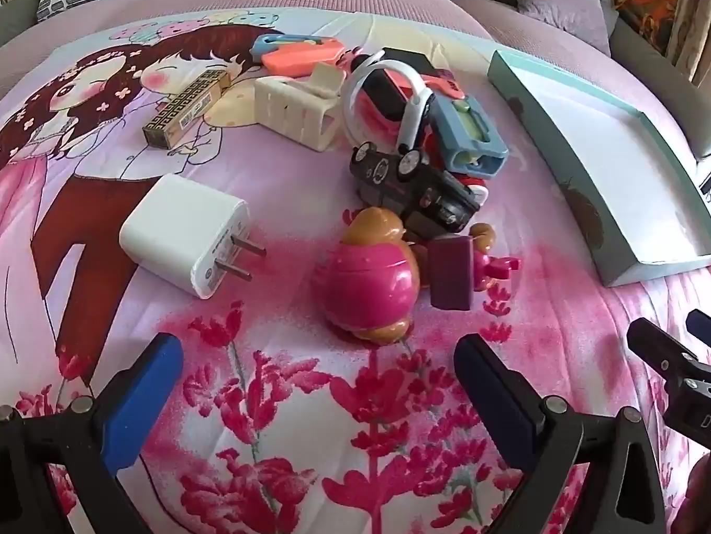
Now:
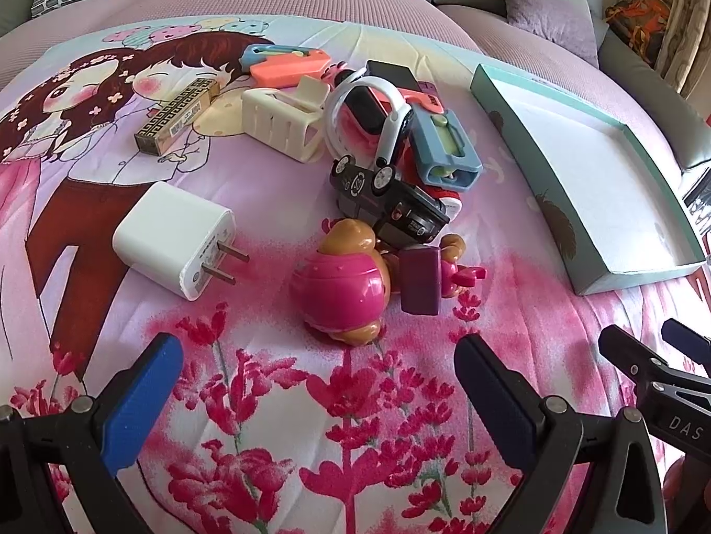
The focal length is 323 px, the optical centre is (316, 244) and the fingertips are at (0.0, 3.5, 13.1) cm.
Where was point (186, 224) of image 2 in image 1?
[197, 216]
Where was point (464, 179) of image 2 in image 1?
[489, 166]
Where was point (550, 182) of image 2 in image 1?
[574, 169]
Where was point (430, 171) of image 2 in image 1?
[455, 157]
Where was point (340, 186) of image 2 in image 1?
[361, 174]
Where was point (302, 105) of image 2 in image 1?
[318, 92]
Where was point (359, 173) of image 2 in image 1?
[382, 159]
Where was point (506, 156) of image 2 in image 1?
[527, 143]
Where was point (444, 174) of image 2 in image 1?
[469, 161]
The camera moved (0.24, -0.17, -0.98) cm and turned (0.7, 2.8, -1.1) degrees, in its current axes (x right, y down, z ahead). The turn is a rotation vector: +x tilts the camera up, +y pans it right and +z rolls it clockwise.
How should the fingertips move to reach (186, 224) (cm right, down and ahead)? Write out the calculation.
In image 1: (197, 216)
Lens distortion: small
Corrected for the turn = (197, 216) rotated by (-0.7, -2.8, 1.1) degrees = (179, 217)
Shift in x = 179 − 186 = -7 px, too small to triangulate
Depth by eye ≈ 12.6 cm
Right of the camera ≈ -5.4 cm
Down from the camera ≈ -0.9 cm
Offset = (right, down, depth) − fingertips = (-5.4, -0.9, 12.6) − (0.0, 3.5, 13.1) = (-5.4, -4.4, -0.5) cm
Between the fingers? no
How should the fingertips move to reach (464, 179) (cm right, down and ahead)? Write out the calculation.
In image 1: (489, 166)
Lens distortion: too large to triangulate
Depth by eye ≈ 16.2 cm
Right of the camera ≈ 8.2 cm
Down from the camera ≈ -3.6 cm
Offset = (right, down, depth) − fingertips = (8.2, -3.6, 16.2) − (0.0, 3.5, 13.1) = (8.2, -7.1, 3.1) cm
Between the fingers? no
